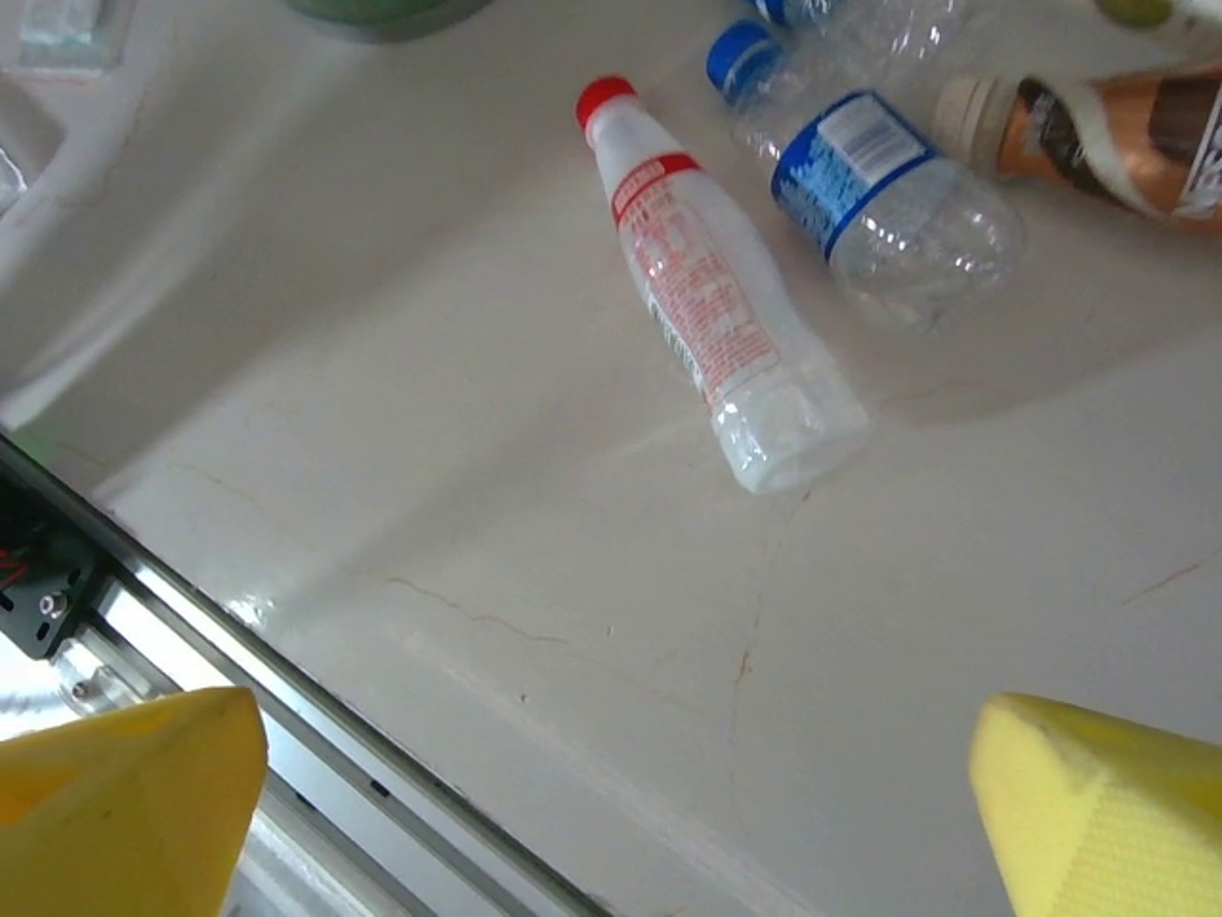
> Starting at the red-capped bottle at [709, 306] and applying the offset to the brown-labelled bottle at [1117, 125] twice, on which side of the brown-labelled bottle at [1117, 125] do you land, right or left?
right
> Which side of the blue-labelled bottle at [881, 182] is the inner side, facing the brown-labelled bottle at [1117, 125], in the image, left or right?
right
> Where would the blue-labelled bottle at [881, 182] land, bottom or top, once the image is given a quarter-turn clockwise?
bottom
